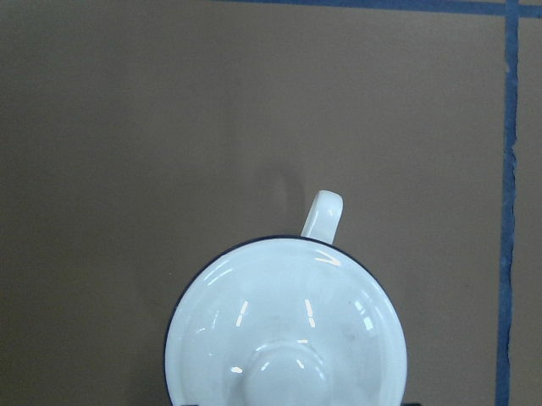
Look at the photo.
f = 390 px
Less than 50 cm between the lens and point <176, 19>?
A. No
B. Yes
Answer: B
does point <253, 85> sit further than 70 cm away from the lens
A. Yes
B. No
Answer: B
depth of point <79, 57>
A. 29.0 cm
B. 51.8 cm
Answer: A
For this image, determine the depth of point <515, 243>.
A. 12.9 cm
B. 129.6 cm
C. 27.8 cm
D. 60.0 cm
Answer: C
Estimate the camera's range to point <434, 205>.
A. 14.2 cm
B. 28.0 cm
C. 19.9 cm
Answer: B
